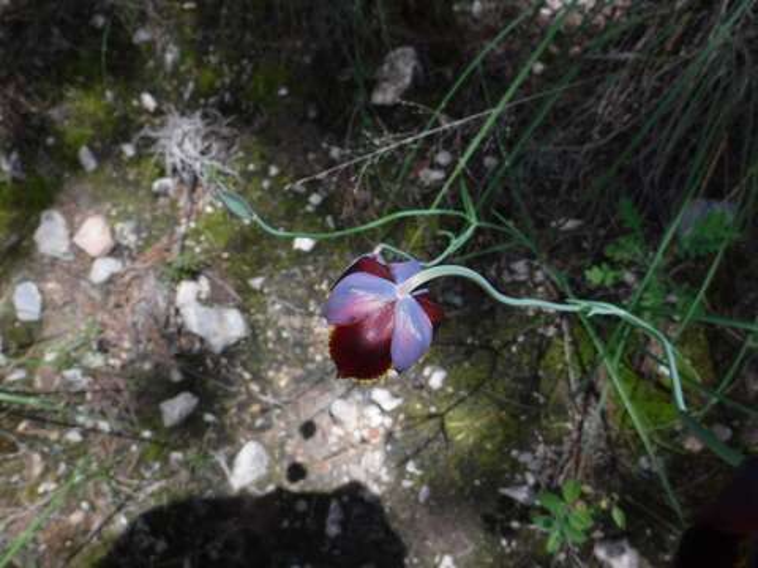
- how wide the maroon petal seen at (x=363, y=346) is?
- Best guess: 24 millimetres.
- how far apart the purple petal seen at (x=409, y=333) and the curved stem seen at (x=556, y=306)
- They're about 57 millimetres apart.
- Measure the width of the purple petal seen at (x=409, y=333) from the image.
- Around 13 millimetres, I'd say.
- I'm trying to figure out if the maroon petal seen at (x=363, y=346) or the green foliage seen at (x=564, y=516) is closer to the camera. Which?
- The closer one is the maroon petal.
